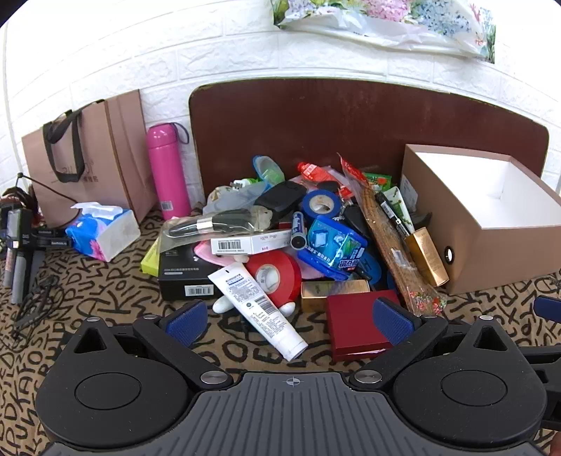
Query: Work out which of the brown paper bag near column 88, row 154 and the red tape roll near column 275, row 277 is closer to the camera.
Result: That would be the red tape roll.
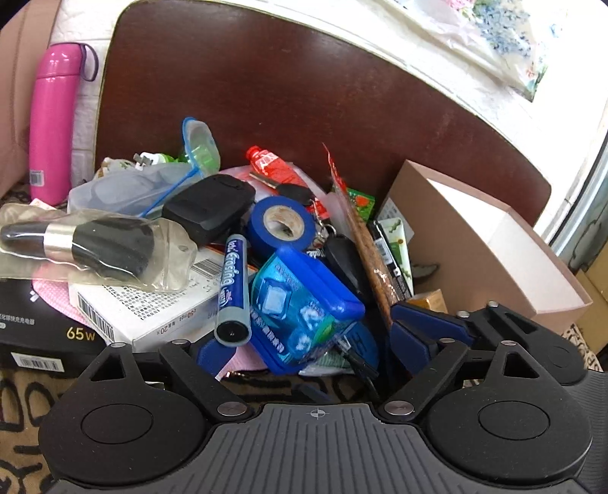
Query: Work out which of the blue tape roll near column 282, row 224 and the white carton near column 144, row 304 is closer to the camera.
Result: That would be the white carton.
